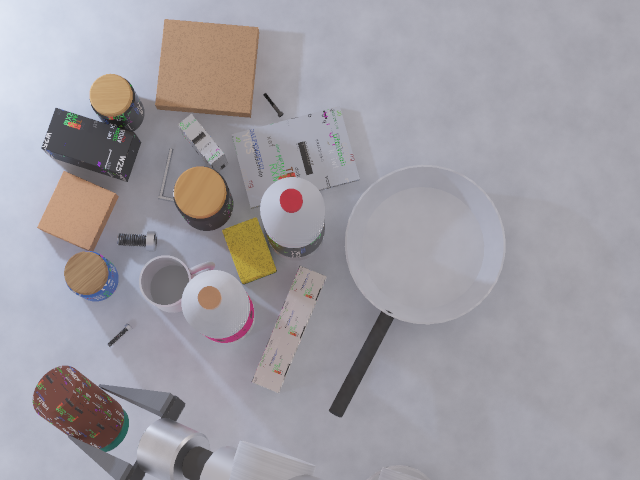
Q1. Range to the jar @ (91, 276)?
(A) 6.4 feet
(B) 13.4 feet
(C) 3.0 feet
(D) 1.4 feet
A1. (A)

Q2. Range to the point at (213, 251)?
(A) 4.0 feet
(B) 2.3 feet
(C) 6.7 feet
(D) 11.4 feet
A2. (C)

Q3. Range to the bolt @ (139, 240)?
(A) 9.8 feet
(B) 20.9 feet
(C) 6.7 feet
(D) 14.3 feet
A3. (C)

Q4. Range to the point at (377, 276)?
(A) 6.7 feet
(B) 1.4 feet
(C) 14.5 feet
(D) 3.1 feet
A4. (A)

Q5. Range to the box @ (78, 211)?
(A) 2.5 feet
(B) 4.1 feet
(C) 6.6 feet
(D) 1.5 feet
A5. (C)

